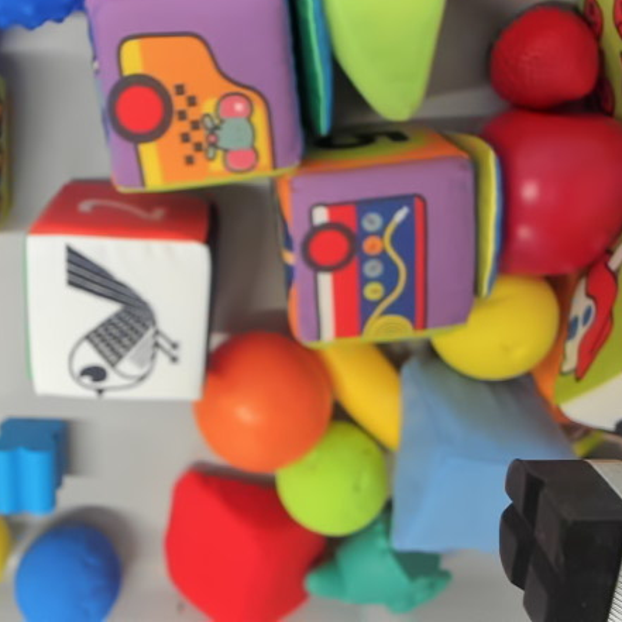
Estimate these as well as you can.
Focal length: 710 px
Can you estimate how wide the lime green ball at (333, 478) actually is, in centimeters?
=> around 6.0 cm
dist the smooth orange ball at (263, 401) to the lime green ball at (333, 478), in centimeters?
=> around 6.5 cm
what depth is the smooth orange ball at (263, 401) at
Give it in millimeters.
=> around 344 mm
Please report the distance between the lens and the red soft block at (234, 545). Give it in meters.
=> around 0.394 m
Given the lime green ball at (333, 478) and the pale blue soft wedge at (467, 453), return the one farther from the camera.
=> the lime green ball
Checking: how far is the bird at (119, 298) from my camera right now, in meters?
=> around 0.308 m
